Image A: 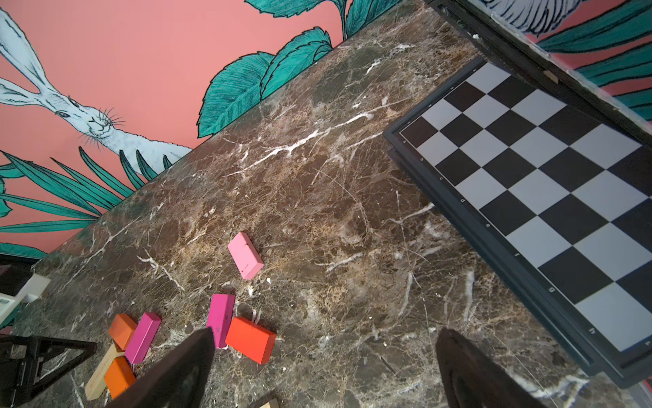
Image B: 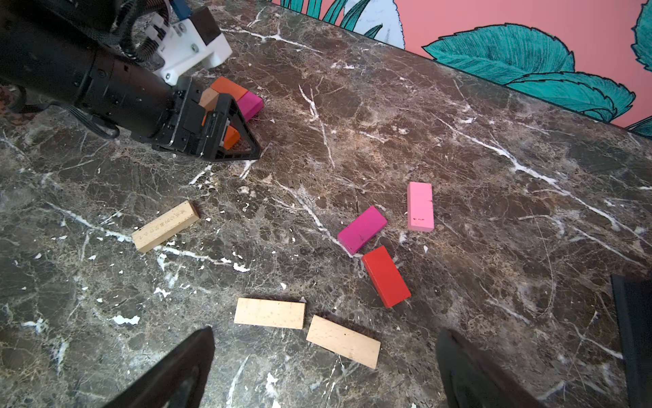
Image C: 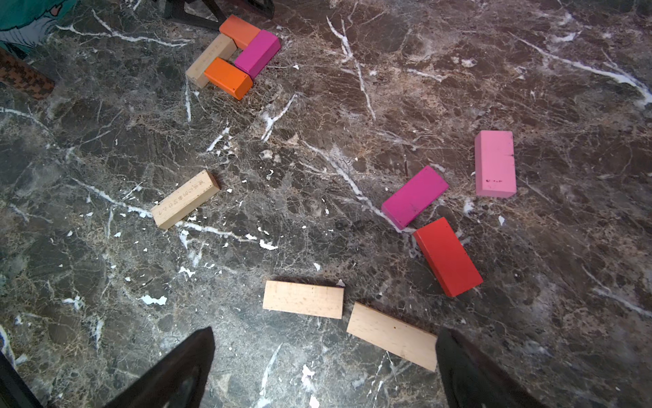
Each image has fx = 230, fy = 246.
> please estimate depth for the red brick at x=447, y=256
0.204 m.
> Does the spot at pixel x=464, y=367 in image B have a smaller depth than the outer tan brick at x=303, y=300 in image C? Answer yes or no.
Yes.
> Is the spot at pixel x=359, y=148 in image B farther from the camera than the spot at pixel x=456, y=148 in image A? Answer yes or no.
Yes.
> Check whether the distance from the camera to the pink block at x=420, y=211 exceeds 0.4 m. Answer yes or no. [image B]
No.
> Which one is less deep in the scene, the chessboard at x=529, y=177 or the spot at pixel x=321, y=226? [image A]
The chessboard at x=529, y=177.
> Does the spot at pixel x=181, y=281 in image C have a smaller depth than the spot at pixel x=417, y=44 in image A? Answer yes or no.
Yes.
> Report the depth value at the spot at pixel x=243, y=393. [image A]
0.267 m.
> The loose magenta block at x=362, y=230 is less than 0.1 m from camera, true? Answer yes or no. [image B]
No.
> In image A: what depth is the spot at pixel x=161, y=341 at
0.349 m.
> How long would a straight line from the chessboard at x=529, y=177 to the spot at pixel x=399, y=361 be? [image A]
0.190 m.
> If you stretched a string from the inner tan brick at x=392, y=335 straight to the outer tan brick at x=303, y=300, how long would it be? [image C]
0.082 m.
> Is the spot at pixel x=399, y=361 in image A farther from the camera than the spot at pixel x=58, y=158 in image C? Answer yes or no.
No.
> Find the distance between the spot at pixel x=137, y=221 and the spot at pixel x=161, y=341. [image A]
0.262 m.
